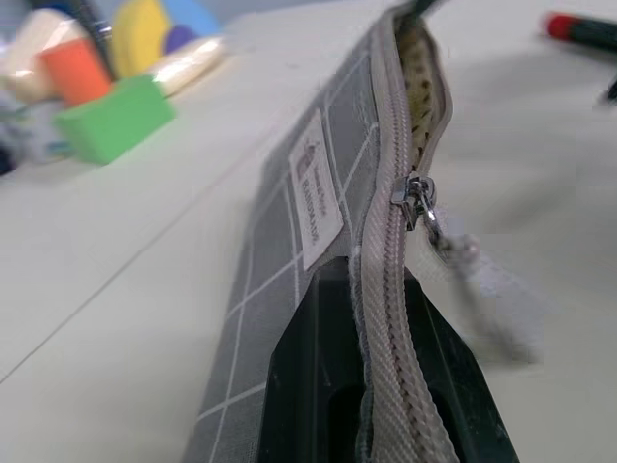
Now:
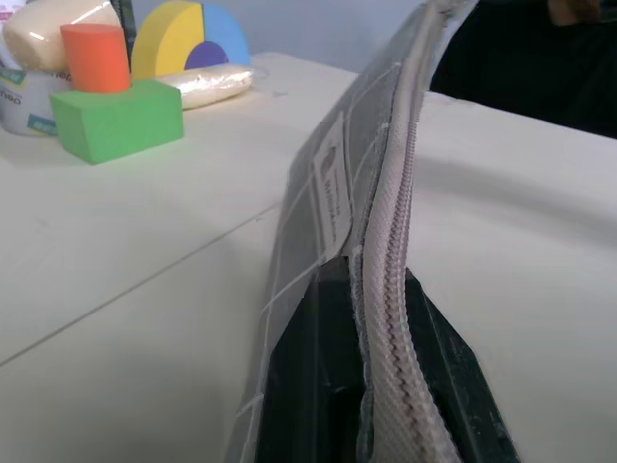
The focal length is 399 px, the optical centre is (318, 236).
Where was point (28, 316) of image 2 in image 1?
[79, 281]
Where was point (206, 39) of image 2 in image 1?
[173, 25]
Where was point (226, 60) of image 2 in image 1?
[196, 36]
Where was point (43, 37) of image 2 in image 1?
[28, 71]
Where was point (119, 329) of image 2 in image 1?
[146, 269]
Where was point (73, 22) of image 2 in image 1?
[45, 47]
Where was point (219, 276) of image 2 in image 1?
[218, 210]
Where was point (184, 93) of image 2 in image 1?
[165, 80]
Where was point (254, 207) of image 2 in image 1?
[241, 150]
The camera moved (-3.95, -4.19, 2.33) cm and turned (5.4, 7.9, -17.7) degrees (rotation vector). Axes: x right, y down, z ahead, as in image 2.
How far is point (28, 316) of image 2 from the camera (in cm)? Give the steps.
Same point in image 1: (79, 281)
Lens distortion: small
With the camera's turn undone = (79, 281) rotated by (-5.4, -7.9, 17.7) degrees = (-13, 233)
Shift in y = 233 - 316 = -83 px
Pixels from centre = 233 - 236 = -3 px
Depth = (focal length * move down - pixels from centre * move ahead) / shift = (399 * (-4.19) - (-3) * 2.33) / (-83) = (-1671.81 - (-6.99)) / (-83) = -1664.82 / (-83) = 20.1 cm
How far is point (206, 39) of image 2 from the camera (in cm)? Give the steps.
Same point in image 1: (173, 25)
Lens distortion: small
With the camera's turn undone = (173, 25) rotated by (-5.4, -7.9, 17.7) degrees = (184, 20)
Shift in x = 184 - 206 = -22 px
Pixels from centre = 184 - 318 = -134 px
Depth = (focal length * move right - pixels from centre * move ahead) / shift = (399 * (-3.95) - (-134) * 2.33) / (-22) = (-1576.05 - (-312.22)) / (-22) = -1263.83 / (-22) = 57.4 cm
